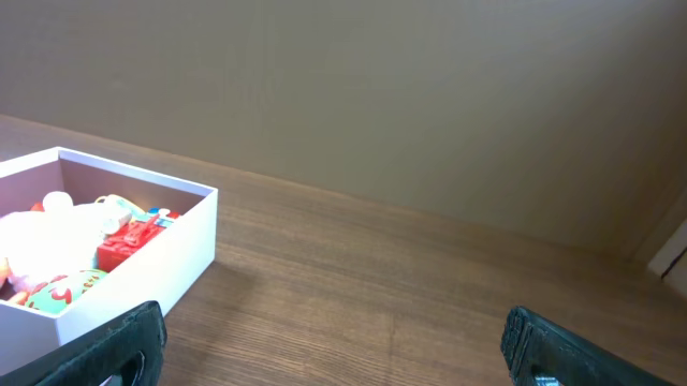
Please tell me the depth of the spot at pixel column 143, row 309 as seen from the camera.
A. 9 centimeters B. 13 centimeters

A

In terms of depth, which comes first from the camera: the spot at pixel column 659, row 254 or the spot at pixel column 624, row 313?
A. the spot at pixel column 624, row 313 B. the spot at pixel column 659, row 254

A

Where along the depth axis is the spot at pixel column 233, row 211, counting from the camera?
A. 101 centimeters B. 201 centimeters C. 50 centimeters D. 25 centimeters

C

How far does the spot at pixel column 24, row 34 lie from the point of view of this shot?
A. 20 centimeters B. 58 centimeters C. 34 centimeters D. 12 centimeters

B

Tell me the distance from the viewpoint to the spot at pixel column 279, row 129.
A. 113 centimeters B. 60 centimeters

B

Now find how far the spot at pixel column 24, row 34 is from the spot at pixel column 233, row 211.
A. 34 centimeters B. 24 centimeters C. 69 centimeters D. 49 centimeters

D

